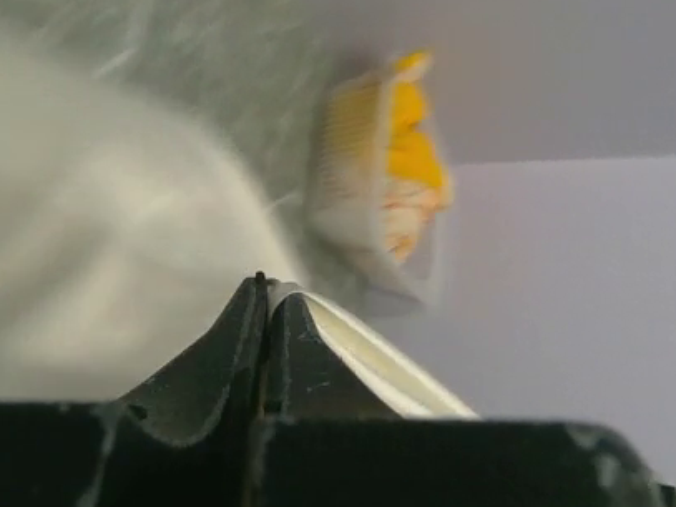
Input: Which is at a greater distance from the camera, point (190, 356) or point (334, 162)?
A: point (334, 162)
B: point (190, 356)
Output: A: point (334, 162)
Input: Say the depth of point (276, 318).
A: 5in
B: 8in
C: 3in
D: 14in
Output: A: 5in
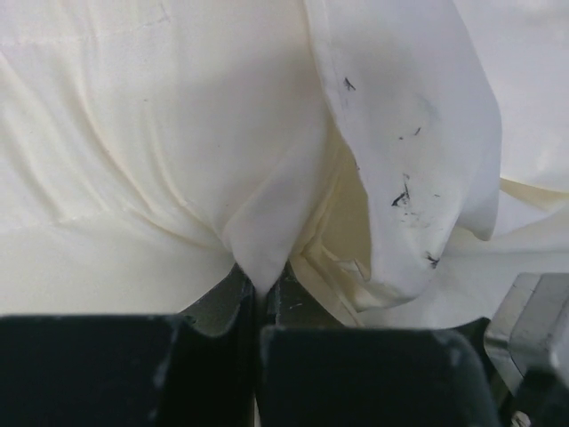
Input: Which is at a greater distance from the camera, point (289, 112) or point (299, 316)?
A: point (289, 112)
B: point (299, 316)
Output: A: point (289, 112)
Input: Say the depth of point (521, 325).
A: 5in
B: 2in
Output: A: 5in
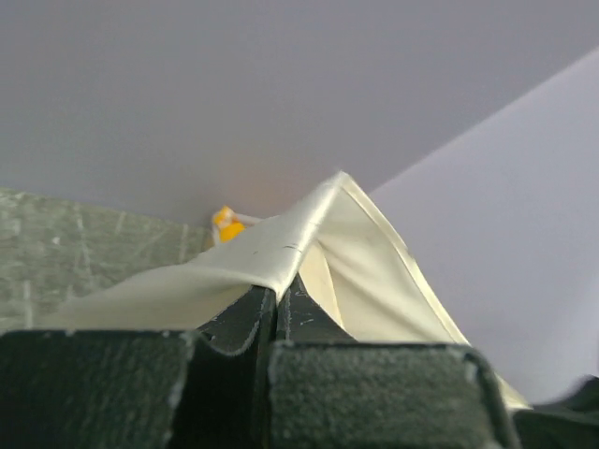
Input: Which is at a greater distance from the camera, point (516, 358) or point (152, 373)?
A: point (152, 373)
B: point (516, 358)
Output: B: point (516, 358)
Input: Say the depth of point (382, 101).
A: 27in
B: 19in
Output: A: 27in
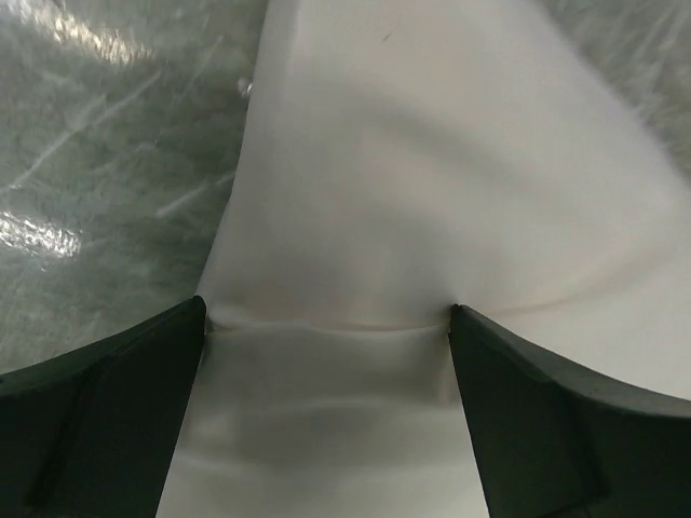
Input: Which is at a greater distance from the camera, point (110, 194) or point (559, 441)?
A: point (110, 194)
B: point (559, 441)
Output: A: point (110, 194)
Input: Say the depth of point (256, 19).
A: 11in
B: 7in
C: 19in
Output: B: 7in
